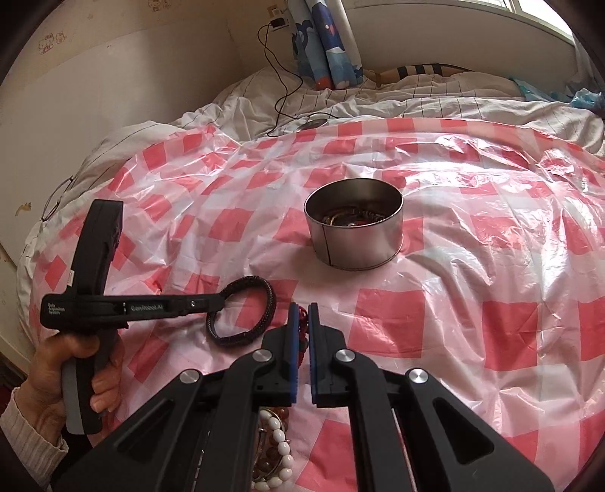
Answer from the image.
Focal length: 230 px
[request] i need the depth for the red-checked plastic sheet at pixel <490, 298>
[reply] ~14.0 cm
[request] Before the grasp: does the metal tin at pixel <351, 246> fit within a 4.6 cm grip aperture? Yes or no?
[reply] No
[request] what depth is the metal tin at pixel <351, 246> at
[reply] ~19.9 cm
